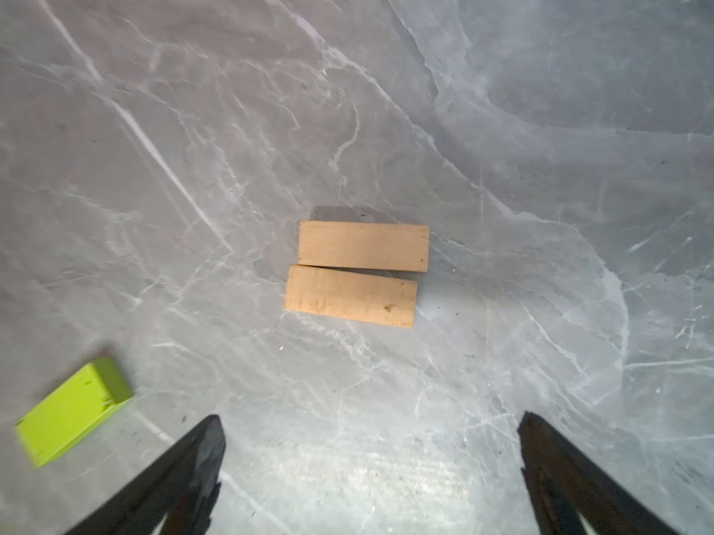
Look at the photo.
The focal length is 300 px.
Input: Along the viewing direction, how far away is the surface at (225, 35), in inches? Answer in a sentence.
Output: Looking through the camera, the surface at (225, 35) is about 8.0 in away.
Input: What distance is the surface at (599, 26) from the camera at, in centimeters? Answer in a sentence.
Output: The camera is separated from the surface at (599, 26) by 17.2 cm.
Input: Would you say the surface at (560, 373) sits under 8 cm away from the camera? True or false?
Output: false
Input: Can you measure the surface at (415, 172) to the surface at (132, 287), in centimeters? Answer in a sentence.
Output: The segment joining the surface at (415, 172) and the surface at (132, 287) has a length of 19.7 cm.
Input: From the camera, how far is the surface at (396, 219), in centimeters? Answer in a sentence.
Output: The surface at (396, 219) sits 18.4 cm from the camera.
